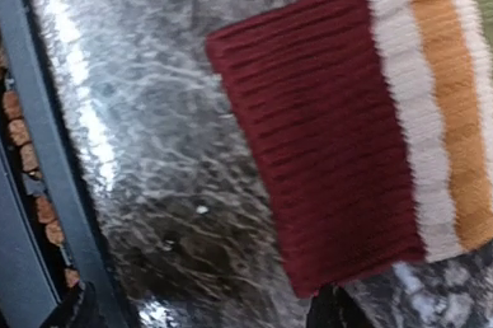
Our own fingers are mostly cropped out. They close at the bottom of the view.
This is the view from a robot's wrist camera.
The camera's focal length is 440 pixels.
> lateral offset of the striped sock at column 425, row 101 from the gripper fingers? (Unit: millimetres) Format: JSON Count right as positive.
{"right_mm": 56}
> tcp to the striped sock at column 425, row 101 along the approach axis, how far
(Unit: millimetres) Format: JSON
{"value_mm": 43}
